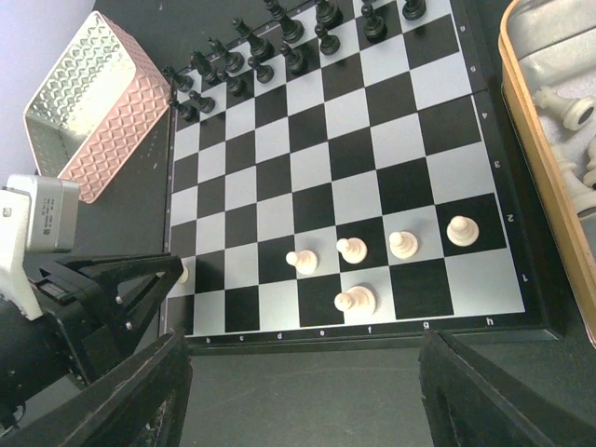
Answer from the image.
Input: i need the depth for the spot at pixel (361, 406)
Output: 8.6 inches
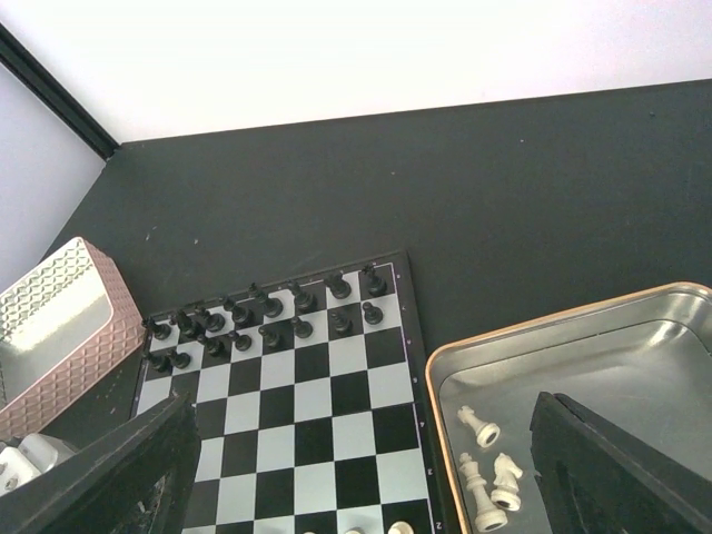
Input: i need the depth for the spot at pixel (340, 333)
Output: 14.5 inches
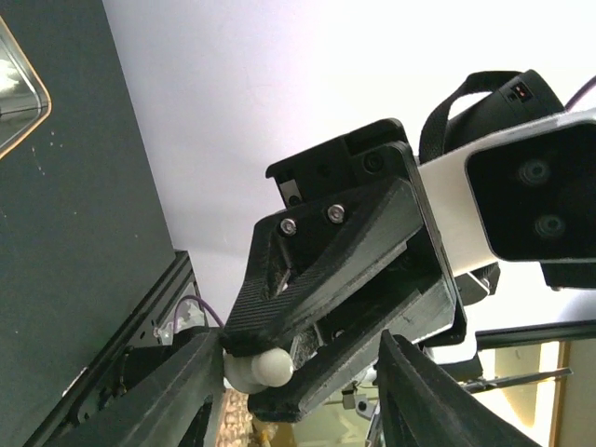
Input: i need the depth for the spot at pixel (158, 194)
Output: 28.2 inches
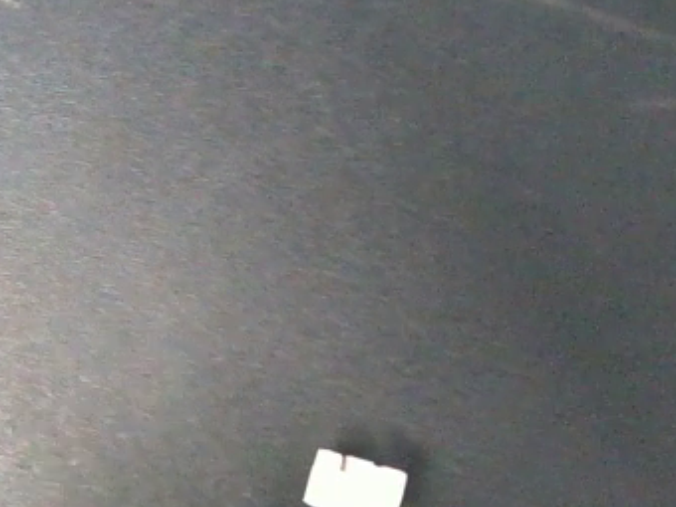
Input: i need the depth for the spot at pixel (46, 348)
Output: 3.7 inches
